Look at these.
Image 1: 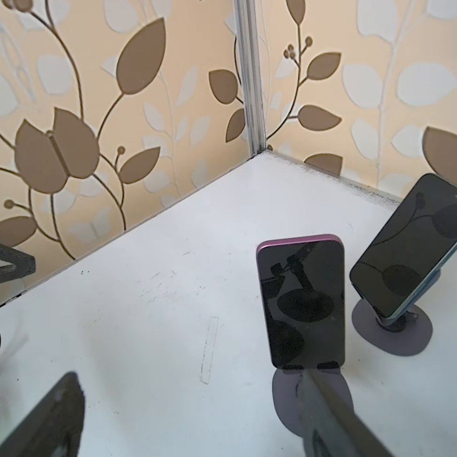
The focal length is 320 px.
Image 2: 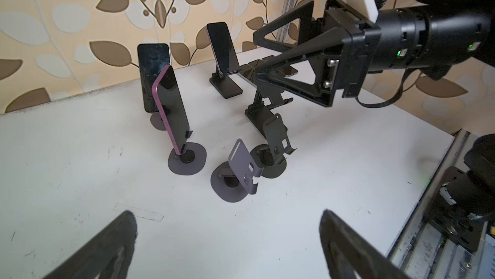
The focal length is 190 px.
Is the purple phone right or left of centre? Left.
